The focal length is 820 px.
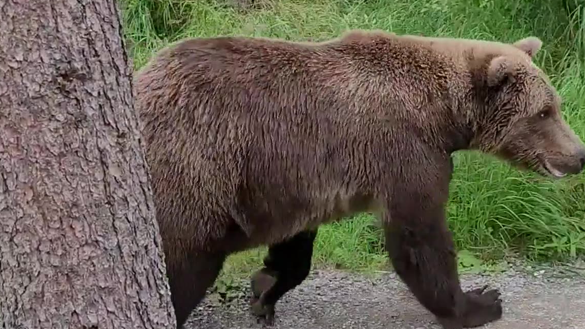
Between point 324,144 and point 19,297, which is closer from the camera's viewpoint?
point 19,297

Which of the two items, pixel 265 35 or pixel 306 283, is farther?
pixel 265 35

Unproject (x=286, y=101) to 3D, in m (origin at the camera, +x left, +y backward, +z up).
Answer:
(0.03, -3.70, 0.28)

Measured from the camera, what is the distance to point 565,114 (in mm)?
6023

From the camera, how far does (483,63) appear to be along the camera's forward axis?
3980 mm

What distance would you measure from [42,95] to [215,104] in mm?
1535

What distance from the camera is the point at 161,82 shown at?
3.63 meters

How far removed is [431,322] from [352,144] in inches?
47.2

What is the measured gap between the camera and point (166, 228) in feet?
11.6

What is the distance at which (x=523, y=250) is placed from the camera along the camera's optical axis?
5.23 m

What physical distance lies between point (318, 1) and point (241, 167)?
456cm

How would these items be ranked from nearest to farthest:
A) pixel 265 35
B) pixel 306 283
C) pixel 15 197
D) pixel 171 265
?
pixel 15 197 < pixel 171 265 < pixel 306 283 < pixel 265 35

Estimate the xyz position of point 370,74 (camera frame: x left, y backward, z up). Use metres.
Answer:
(-0.36, -3.83, 0.42)

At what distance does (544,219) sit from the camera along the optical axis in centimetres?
530

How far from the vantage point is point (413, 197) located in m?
3.83

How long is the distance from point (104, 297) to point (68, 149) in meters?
0.43

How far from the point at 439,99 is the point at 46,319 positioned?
226 centimetres

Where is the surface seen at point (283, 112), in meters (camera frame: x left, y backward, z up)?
(0.04, -3.69, 0.23)

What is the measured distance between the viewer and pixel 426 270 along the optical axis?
13.0 ft

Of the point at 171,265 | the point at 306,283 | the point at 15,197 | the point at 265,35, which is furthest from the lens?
the point at 265,35

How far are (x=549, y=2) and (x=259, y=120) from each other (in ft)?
13.4

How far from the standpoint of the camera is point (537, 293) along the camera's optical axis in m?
4.70

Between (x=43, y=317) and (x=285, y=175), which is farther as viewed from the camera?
(x=285, y=175)
